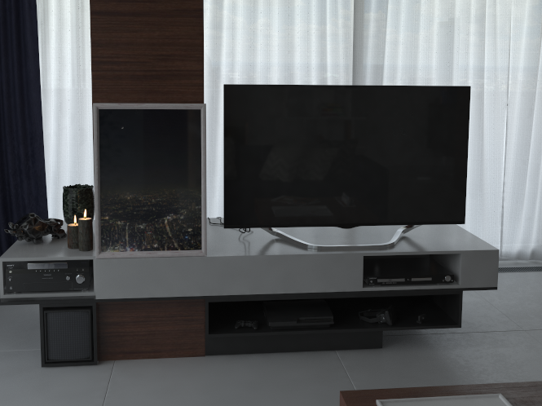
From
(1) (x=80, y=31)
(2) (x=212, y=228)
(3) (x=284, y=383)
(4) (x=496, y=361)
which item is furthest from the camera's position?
(1) (x=80, y=31)

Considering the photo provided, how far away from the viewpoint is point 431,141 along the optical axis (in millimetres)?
3576

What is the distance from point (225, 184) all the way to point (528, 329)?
180 centimetres

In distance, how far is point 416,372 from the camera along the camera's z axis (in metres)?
3.31

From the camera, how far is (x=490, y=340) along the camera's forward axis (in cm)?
370

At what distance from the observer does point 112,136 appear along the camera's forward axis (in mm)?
3241

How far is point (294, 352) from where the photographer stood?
3542 mm

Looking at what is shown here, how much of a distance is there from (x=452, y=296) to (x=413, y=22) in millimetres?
2020

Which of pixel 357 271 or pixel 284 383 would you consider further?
pixel 357 271

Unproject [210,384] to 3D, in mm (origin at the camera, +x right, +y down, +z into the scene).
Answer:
(-261, 787, 3193)

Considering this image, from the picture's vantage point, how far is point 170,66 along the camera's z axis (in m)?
3.22

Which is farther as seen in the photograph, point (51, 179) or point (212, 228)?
point (51, 179)

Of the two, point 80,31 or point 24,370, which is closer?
point 24,370

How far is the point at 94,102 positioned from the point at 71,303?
0.92 metres

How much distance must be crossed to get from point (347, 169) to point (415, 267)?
23.8 inches

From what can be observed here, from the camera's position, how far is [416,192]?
3614mm

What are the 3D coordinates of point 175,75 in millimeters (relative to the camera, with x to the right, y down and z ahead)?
(-430, -577, 3233)

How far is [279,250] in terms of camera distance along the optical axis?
3461mm

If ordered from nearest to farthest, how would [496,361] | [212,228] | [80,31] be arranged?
[496,361]
[212,228]
[80,31]

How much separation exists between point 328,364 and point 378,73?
7.11 feet

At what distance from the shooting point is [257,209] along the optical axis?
354cm

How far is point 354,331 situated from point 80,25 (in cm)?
260

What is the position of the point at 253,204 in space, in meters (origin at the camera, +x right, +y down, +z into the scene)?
(-0.08, 0.00, 3.54)
